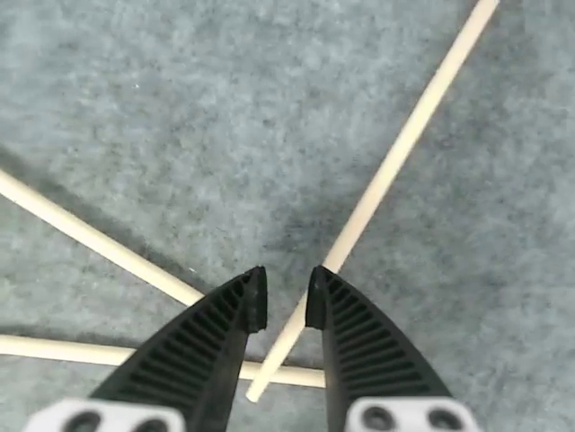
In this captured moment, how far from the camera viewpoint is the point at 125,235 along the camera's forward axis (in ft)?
0.454

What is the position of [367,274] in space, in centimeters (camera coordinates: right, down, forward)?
(3.1, 2.3, 15.0)

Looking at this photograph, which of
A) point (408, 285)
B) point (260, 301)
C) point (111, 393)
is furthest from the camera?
point (408, 285)

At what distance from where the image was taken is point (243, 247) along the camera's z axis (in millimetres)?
142

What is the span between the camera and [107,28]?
0.426 ft

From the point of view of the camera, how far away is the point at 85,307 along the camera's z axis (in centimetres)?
13.9

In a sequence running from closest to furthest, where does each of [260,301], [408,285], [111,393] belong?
[111,393], [260,301], [408,285]

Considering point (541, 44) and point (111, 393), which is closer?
point (111, 393)

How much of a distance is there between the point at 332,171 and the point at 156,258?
0.068 m

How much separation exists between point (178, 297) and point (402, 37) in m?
0.117

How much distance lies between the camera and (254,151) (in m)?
0.138

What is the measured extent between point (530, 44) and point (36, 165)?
0.171 meters

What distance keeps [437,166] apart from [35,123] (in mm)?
135

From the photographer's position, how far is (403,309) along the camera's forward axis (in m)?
0.154

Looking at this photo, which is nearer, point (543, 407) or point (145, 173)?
point (145, 173)

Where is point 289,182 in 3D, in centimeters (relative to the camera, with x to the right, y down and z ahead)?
(0.2, -1.0, 14.1)

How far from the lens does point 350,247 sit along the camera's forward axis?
0.147 m

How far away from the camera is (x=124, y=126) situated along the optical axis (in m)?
0.133

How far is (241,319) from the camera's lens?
11.1 centimetres

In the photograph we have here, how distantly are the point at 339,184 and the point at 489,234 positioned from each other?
61 mm

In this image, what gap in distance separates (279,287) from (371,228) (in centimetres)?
3.9

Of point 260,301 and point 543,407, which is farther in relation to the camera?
point 543,407

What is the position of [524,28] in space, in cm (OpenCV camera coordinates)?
(8.3, -6.3, 14.0)
